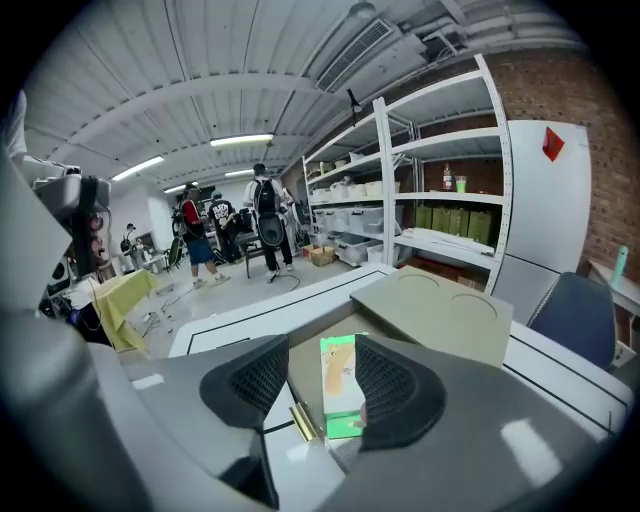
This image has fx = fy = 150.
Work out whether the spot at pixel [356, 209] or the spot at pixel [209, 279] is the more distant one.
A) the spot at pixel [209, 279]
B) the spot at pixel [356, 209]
A)
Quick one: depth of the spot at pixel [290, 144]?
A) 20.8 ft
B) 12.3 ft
B)
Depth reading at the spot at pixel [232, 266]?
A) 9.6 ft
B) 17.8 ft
A)
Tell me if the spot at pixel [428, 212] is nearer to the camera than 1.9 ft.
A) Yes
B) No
B)
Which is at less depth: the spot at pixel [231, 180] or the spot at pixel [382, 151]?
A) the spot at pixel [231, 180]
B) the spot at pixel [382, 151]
B)
